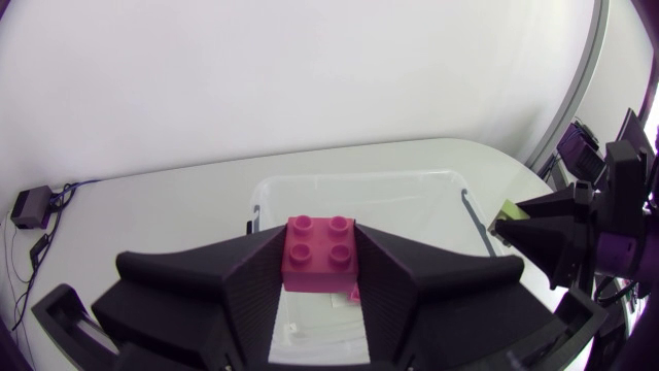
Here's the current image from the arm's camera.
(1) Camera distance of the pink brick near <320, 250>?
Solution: Around 9.3 centimeters
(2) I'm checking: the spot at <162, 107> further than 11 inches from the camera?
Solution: Yes
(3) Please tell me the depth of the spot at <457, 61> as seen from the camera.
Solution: Around 49.9 centimeters
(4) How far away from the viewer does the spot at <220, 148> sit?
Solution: Around 50.1 centimeters
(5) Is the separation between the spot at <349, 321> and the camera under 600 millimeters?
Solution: Yes
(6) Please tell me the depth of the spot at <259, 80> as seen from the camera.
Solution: Around 41.8 centimeters
